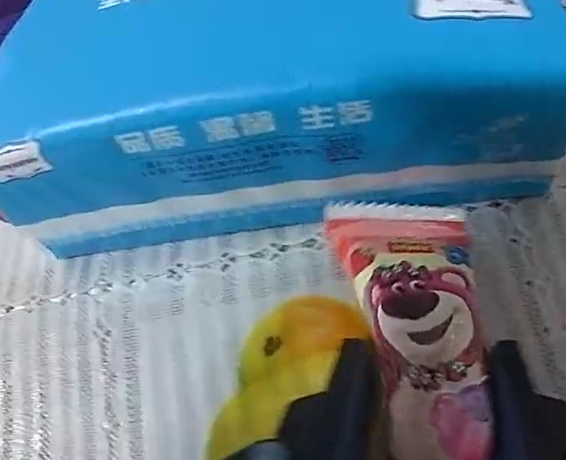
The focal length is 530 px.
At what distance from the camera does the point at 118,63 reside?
4.45 inches

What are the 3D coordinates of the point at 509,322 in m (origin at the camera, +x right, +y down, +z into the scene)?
(0.057, 0.024, 0.124)

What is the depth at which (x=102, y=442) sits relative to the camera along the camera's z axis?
0.13 m

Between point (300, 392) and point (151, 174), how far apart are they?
64 mm

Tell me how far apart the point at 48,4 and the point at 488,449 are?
0.16 m

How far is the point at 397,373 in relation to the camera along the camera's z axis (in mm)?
104

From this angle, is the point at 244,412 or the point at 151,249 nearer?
the point at 244,412

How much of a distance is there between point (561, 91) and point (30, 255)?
166 millimetres

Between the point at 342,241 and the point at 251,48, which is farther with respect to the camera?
the point at 342,241

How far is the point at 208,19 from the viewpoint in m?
0.11

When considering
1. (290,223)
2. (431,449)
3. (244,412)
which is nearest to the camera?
(431,449)

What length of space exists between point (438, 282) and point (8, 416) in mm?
133

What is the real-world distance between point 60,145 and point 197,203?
0.04 meters

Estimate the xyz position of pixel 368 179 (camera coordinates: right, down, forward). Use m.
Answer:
(0.021, -0.012, 0.127)

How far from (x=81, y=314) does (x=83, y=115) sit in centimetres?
6.6

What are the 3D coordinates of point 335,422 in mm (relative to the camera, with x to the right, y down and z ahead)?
(8, 34, 88)

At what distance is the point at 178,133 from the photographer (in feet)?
0.36

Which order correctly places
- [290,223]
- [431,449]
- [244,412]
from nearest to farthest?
1. [431,449]
2. [244,412]
3. [290,223]

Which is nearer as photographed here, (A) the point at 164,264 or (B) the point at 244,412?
(B) the point at 244,412

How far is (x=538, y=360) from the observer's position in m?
0.12

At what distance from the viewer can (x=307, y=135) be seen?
0.11 metres

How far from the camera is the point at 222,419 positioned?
0.13 metres

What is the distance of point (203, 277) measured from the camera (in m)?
0.15
